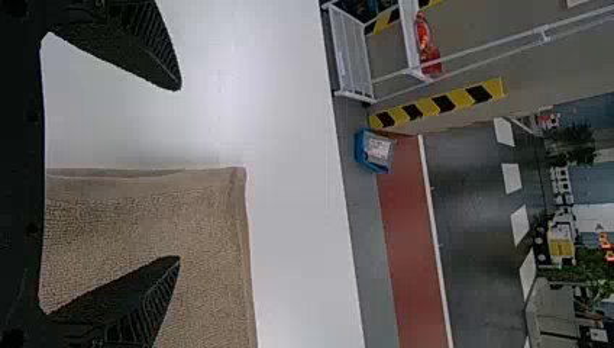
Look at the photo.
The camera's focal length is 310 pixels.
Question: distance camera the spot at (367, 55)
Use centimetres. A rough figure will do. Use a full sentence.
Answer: The estimated depth of the spot at (367, 55) from the camera is 210cm.

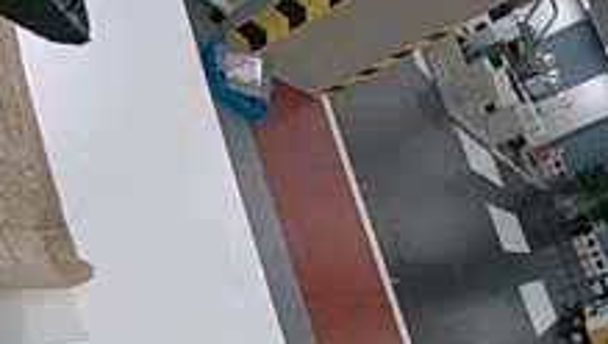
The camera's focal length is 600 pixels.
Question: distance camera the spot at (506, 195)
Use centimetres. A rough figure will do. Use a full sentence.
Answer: The estimated depth of the spot at (506, 195) from the camera is 796cm.

